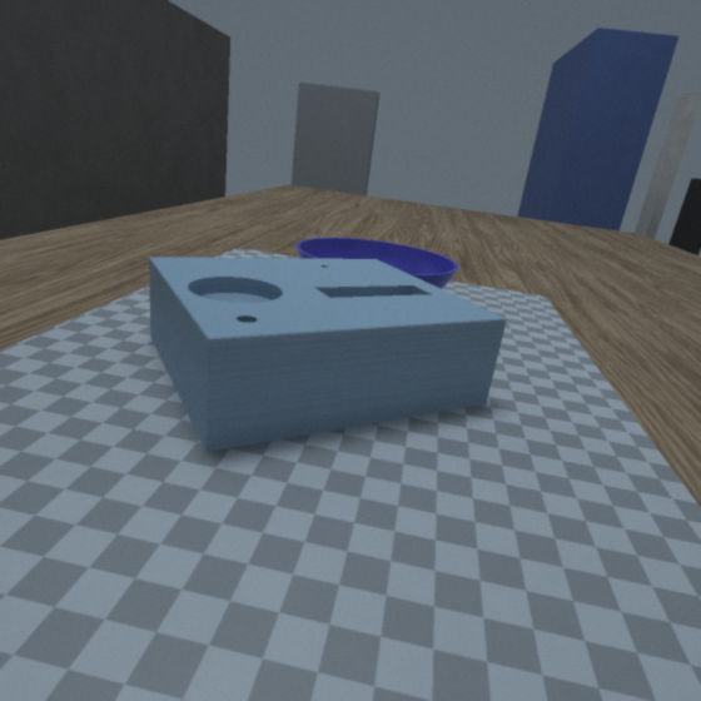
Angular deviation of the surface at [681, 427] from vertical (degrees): 90 degrees
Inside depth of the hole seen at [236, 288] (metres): 0.009 metres
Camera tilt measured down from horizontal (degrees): 21 degrees
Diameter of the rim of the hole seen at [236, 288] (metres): 0.044 metres
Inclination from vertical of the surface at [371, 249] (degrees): 25 degrees
